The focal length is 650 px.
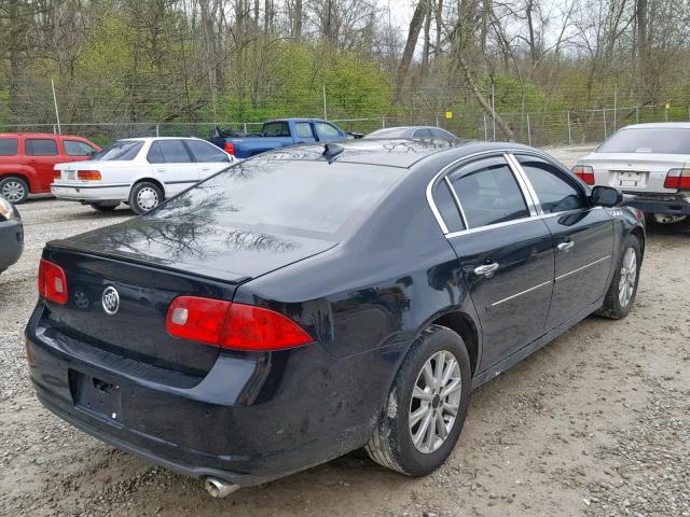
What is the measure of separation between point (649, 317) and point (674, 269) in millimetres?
1936

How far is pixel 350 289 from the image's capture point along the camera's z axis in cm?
267

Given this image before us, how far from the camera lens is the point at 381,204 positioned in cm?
308

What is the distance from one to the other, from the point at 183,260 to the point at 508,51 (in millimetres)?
31479

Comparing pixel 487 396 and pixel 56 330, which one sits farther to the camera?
pixel 487 396

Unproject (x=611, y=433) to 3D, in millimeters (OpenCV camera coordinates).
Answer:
(1440, 945, 3531)

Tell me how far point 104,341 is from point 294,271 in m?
0.91

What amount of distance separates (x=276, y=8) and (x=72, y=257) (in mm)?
28078

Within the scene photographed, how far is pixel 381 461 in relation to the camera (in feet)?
9.73

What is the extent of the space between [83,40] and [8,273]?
18868 mm

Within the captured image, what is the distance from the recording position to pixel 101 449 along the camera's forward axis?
3.39 meters

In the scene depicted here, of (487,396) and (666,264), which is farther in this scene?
(666,264)

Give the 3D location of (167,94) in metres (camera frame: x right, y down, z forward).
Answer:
(-6.29, -5.83, 23.22)

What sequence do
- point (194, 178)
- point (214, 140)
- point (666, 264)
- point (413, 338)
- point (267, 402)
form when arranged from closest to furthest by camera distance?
point (267, 402) → point (413, 338) → point (666, 264) → point (194, 178) → point (214, 140)

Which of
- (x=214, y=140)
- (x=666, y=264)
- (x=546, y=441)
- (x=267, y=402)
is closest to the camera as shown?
(x=267, y=402)

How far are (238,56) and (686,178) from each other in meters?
20.9

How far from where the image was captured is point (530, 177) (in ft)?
13.7

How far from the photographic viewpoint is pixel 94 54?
22750 mm

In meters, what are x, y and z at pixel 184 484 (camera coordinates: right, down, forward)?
(-0.75, 1.06, 3.07)

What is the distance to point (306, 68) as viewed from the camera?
2806cm

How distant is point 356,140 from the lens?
174 inches

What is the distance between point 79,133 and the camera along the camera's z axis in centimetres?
2027

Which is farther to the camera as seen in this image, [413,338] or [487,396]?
[487,396]
